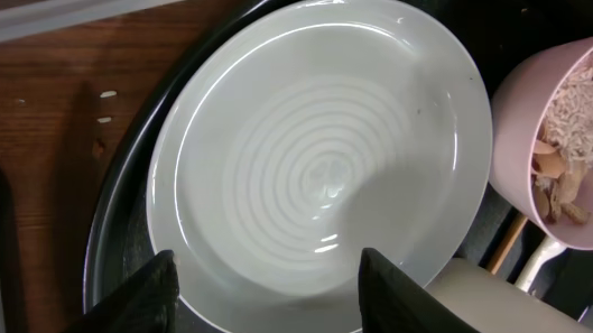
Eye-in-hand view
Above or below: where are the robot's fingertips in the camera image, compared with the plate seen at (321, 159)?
below

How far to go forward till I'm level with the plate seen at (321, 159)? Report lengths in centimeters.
10.1cm

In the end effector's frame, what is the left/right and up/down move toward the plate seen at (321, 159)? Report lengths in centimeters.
right: 2.8cm; down: 2.4cm

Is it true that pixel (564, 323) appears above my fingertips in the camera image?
no

